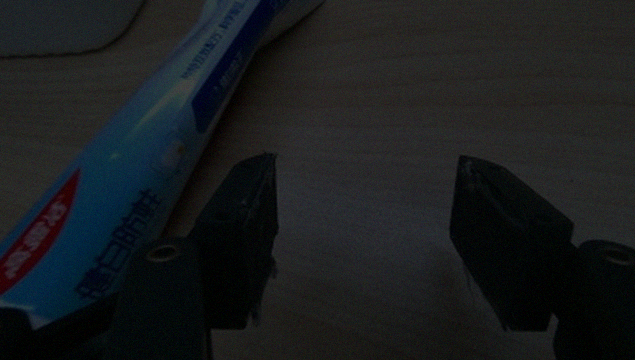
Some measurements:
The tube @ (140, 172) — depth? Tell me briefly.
Around 111 mm.
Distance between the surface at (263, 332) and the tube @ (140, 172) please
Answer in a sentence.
They're about 59 mm apart.
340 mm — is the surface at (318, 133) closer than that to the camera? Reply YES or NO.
YES.
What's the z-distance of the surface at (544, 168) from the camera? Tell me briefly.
Approximately 128 mm.
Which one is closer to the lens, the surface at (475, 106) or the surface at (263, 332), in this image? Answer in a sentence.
That's the surface at (263, 332).
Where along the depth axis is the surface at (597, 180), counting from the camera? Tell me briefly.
123 mm from the camera.
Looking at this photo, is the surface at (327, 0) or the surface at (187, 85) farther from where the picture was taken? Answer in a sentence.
The more distant is the surface at (327, 0).
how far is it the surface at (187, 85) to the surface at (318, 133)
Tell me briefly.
Around 51 mm.
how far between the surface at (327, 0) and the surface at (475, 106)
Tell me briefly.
Just about 98 mm.
